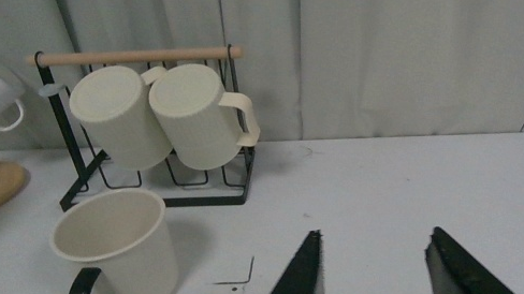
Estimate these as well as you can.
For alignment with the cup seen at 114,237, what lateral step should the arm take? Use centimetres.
left: 21.0 centimetres

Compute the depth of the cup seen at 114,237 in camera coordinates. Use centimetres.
about 41.3 centimetres

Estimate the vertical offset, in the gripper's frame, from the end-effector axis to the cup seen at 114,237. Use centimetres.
down: 21.8 centimetres

